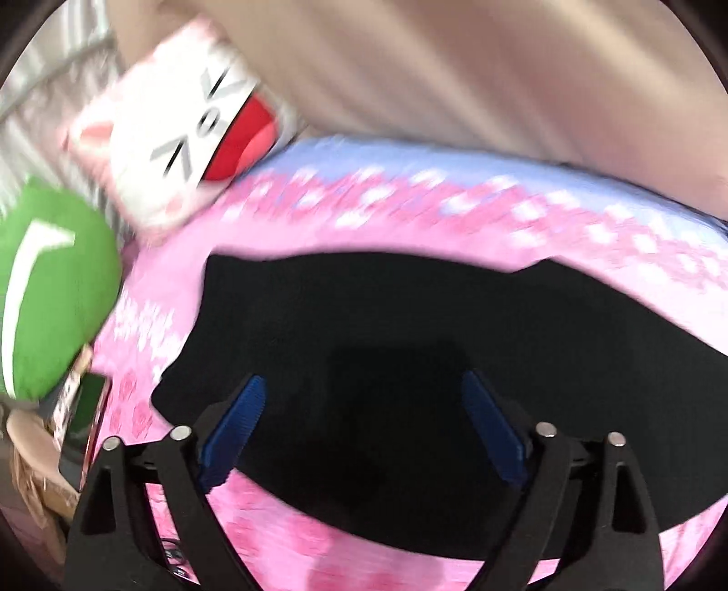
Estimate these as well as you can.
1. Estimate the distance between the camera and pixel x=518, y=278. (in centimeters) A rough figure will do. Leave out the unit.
22
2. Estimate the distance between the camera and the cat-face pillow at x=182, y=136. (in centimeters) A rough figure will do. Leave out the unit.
31
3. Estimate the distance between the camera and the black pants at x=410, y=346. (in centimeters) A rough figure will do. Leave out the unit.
20
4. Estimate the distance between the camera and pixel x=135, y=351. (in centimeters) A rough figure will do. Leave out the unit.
25
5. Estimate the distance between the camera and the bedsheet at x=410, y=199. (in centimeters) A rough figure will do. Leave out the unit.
33
